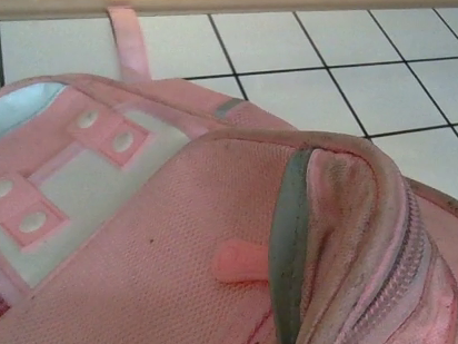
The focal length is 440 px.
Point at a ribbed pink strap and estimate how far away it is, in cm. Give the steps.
Position in the image: (123, 18)
Edges: (117, 46), (143, 40)
Apparent size = sqrt((143 - 117)**2 + (46 - 40)**2) = 27 px
Actual size ~ 2.5 cm
Depth = focal length * actual size / apparent size = 440 * 2.5 / 27 = 40.7 cm
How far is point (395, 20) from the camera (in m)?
0.54
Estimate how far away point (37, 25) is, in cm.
40.8
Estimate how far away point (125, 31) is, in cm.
42.7
